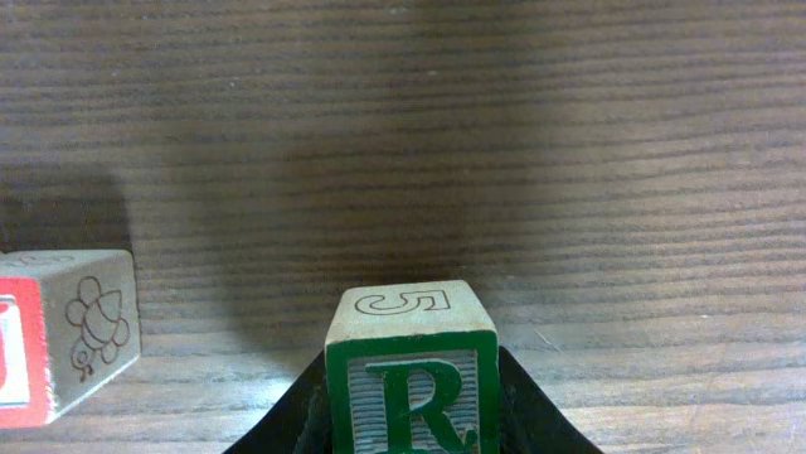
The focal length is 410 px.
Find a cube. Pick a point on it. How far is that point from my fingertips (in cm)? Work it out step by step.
Where the fingertips would meet: pixel (401, 372), depth ≈ 9.5 cm
Cube: pixel (412, 338), depth ≈ 7.0 cm
Forward = object depth − fingertip depth = 7.0 − 9.5 = -2.5 cm
Right of the fingertips ≈ 0.2 cm
Down from the fingertips ≈ -1.5 cm
Total distance = √(forward² + right² + down²) = √((-2.5)² + 0.2² + (-1.5)²) = 2.9 cm
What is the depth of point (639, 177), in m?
0.11
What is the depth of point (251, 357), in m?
0.11
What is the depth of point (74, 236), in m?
0.10
